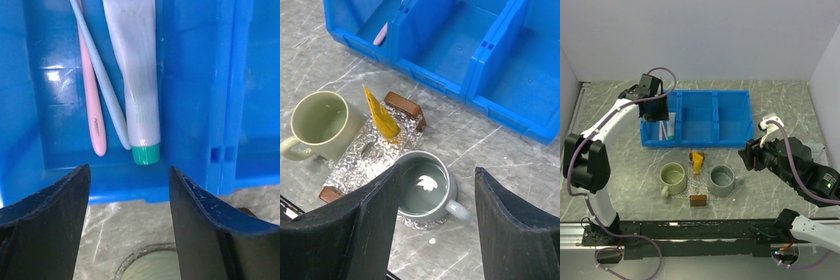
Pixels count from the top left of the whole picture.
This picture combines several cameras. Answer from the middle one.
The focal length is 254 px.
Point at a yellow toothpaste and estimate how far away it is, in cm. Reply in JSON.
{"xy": [381, 115], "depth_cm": 33.3}
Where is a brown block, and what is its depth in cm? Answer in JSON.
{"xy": [404, 105], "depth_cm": 39.3}
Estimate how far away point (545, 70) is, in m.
0.482
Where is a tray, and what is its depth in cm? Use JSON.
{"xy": [363, 157], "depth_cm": 38.1}
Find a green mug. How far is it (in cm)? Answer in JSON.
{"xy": [320, 119], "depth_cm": 43.9}
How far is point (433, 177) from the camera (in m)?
0.431
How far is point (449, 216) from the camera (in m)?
0.410
